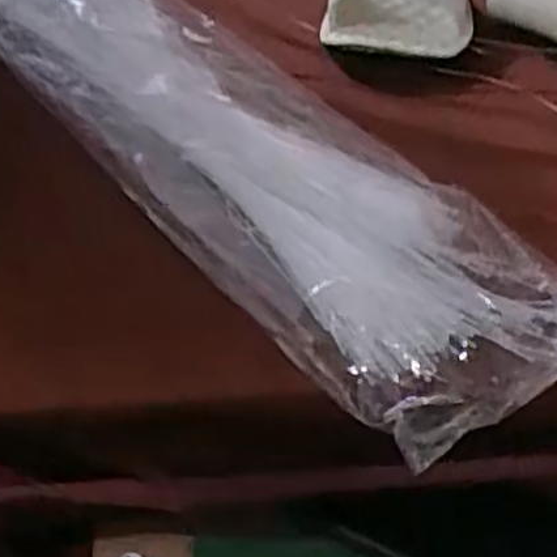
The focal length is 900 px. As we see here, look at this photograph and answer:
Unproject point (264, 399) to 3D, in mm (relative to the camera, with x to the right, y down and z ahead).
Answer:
(-6, 54, 401)

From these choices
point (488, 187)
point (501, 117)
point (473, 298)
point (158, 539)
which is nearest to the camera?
point (473, 298)

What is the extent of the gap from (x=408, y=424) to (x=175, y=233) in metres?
0.16

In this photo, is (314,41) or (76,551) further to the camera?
(314,41)

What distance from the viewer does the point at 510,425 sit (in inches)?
15.39

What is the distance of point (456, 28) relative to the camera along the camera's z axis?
0.59 metres

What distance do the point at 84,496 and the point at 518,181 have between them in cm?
28.8

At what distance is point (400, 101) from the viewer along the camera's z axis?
0.57 meters

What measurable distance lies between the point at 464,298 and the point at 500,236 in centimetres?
4.7

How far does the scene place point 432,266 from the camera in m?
0.43

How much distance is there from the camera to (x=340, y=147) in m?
0.49

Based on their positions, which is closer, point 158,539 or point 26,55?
point 158,539

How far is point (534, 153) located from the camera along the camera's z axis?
52.4 cm

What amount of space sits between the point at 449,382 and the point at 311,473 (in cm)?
8.8

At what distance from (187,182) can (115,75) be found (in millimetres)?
99

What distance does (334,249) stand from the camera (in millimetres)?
435

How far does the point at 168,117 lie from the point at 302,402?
0.655 ft

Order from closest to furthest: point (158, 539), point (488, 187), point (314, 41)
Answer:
point (158, 539), point (488, 187), point (314, 41)

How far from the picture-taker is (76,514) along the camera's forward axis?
1.456ft

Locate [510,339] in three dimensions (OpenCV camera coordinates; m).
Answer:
(0.103, 0.027, 0.394)

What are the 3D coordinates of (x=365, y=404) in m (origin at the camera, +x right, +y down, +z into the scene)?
(0.037, 0.054, 0.381)

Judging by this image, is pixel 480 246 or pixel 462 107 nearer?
pixel 480 246

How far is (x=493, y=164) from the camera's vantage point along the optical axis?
0.52 m
